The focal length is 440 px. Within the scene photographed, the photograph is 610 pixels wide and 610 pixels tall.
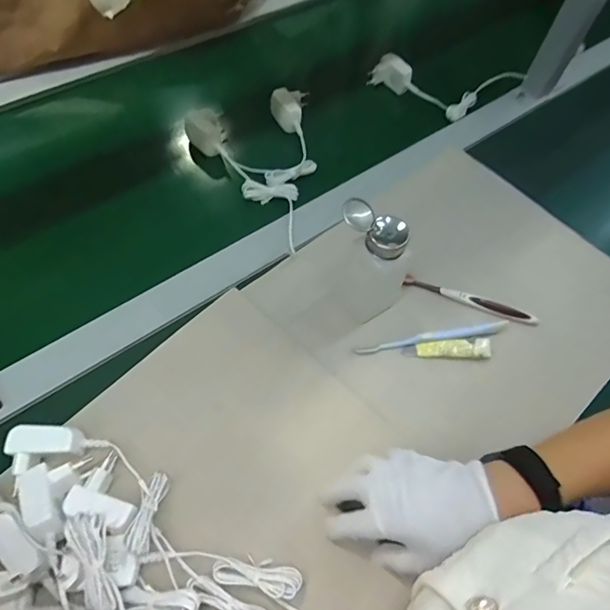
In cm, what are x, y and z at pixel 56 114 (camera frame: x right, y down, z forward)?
(-44.4, -33.9, 79.8)

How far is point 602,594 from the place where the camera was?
0.762ft

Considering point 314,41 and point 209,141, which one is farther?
point 314,41

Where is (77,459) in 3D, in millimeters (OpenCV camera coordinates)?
(-217, 147, 420)

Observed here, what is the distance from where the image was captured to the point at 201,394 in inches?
19.50

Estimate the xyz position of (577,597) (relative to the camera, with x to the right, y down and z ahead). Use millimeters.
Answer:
(147, 158, 237)

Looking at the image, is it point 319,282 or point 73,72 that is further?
point 73,72

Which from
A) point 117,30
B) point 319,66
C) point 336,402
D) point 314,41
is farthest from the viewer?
point 314,41

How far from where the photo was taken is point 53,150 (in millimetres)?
828

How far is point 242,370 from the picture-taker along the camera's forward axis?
49.7cm

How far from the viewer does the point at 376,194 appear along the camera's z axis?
37.98 inches

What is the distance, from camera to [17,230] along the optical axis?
2.820ft

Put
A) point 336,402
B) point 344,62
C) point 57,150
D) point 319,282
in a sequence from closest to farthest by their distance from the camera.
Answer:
point 336,402 → point 319,282 → point 57,150 → point 344,62

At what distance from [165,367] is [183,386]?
30mm

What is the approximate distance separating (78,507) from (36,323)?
322 mm

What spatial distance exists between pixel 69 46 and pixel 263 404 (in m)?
0.627

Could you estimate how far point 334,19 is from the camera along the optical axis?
1076 millimetres

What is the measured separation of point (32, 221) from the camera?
864mm

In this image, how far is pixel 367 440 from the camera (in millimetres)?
459

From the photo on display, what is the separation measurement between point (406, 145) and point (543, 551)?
2.327ft

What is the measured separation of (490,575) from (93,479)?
323 millimetres

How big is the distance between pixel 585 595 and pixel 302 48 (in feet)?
4.568

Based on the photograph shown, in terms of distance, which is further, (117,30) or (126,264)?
(117,30)
